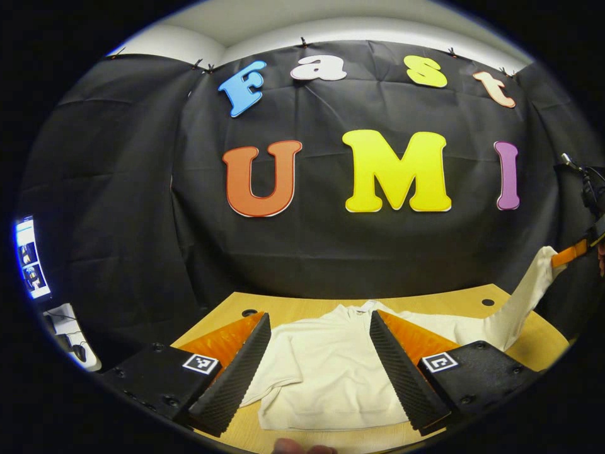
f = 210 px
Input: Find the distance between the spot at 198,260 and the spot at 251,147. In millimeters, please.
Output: 577 mm
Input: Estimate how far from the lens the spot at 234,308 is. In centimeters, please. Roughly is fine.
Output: 62 cm
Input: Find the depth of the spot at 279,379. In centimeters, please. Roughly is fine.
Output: 29 cm
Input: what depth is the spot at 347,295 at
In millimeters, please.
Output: 653 mm
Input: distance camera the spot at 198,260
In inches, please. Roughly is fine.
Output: 31 in
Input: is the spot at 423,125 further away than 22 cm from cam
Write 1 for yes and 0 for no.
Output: 1
